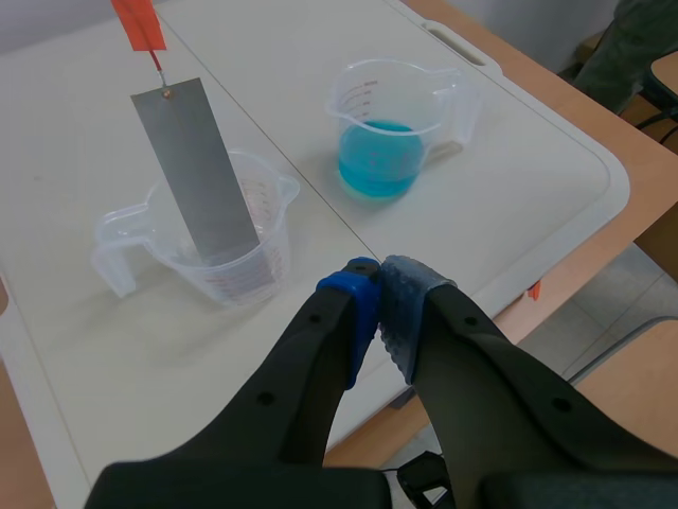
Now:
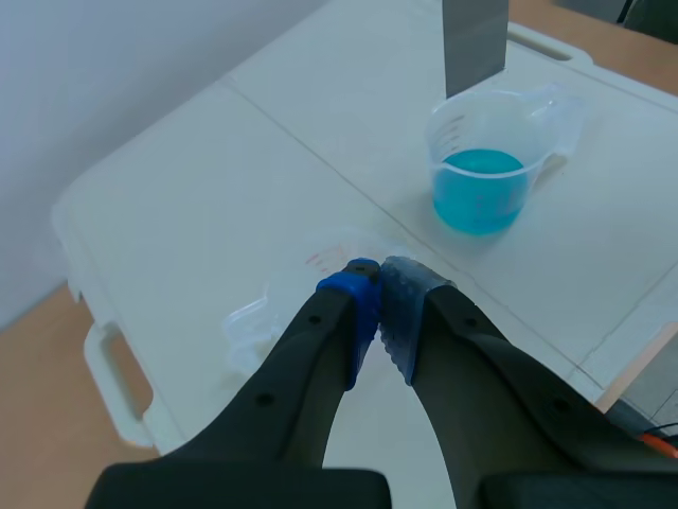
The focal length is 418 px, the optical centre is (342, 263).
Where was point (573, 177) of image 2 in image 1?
[465, 163]
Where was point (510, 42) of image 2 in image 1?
[431, 35]
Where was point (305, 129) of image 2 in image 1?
[228, 74]
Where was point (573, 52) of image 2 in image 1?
[487, 60]
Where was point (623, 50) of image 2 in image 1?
[535, 82]
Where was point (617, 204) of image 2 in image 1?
[496, 191]
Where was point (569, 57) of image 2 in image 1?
[483, 63]
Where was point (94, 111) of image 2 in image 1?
out of view
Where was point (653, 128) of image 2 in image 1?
[536, 135]
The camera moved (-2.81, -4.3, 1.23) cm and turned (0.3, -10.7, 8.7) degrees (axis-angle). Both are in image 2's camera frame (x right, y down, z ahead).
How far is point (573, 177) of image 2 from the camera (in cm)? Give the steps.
Same point in image 1: (465, 163)
Lens distortion: small
Corrected for the turn = (465, 163) rotated by (-0.3, 10.7, -8.7) degrees = (537, 133)
Parallax in y = 133 − 177 = -44 px
Pixels from centre = 133 − 263 = -130 px
Depth = (focal length × move down − pixels from centre × move ahead) ÷ parallax = (418 × (-4.3) − (-130) × 1.23) ÷ (-44) = (-1797.4 − (-159.9)) ÷ (-44) = -1637.5 ÷ (-44) = 37.2 cm
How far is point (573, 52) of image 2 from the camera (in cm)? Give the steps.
Same point in image 1: (487, 60)
Lens distortion: small
Corrected for the turn = (487, 60) rotated by (-0.3, 10.7, -8.7) degrees = (544, 19)
Parallax in y = 19 − 52 = -33 px
Pixels from centre = 19 − 263 = -244 px
Depth = (focal length × move down − pixels from centre × move ahead) ÷ parallax = (418 × (-4.3) − (-244) × 1.23) ÷ (-33) = (-1797.4 − (-300.12)) ÷ (-33) = -1497.28 ÷ (-33) = 45.4 cm
